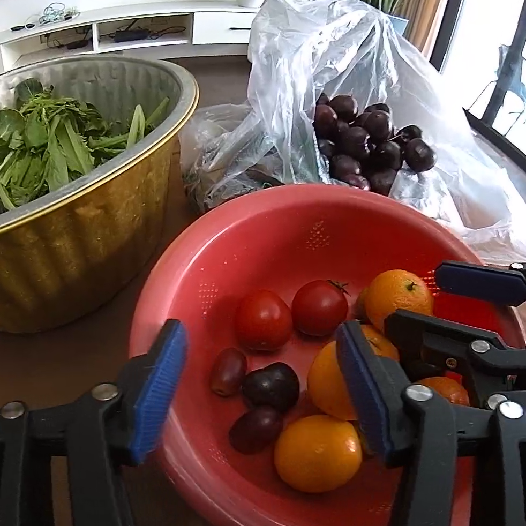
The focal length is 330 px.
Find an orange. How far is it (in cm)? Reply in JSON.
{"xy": [317, 452], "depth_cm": 11.3}
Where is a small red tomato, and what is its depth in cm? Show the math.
Pixel: (263, 317)
Edge pixels: (263, 290), (263, 350)
Size in the image = 350 - 290 = 60 px
Physical size ≈ 3.2 cm
Depth = focal length × physical size / size in the image = 330 × 3.2 / 60 = 17.6 cm
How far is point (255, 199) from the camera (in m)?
0.180
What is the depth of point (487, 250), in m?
0.201
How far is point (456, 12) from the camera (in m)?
1.602
